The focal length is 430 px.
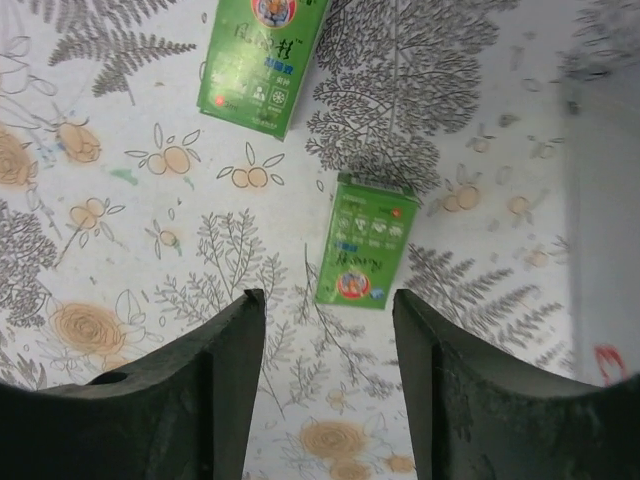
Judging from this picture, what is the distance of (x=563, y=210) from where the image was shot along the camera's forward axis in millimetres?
197

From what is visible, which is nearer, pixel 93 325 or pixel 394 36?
pixel 394 36

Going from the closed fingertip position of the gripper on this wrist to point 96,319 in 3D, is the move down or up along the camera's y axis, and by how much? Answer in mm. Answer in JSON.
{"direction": "down", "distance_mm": 26}

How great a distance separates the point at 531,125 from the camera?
178 mm

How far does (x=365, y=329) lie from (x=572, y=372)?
5.02 inches

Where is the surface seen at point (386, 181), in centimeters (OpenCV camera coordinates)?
(3.0, -2.6, 19.5)

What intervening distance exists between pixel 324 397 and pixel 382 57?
202 millimetres

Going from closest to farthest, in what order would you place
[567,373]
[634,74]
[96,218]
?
[634,74]
[96,218]
[567,373]

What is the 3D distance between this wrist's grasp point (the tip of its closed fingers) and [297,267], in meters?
0.075

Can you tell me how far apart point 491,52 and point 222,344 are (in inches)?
5.78

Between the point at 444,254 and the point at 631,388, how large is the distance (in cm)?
18.1

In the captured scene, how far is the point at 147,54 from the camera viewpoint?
174mm

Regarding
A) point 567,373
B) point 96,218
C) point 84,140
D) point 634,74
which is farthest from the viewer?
point 567,373

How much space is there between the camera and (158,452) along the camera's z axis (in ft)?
0.201

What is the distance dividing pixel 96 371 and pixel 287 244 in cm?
16.0

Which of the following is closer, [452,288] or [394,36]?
[394,36]

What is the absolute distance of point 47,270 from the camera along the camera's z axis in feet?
0.767

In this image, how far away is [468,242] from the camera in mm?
209

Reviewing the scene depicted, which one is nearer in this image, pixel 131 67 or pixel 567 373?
pixel 131 67

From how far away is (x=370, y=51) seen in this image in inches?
6.60

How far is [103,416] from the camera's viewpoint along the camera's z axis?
47 millimetres

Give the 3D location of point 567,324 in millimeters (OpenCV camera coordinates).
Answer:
(135, 46, 231)

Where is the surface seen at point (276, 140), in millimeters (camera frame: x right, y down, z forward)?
(-19, -43, 189)

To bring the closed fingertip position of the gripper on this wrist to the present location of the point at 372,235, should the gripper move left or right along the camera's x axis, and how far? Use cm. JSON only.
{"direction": "right", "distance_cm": 2.0}

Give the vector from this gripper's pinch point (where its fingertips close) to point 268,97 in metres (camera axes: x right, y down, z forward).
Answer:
(-0.022, -0.073, 0.014)

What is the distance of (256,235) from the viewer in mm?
214

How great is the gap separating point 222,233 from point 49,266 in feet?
0.326
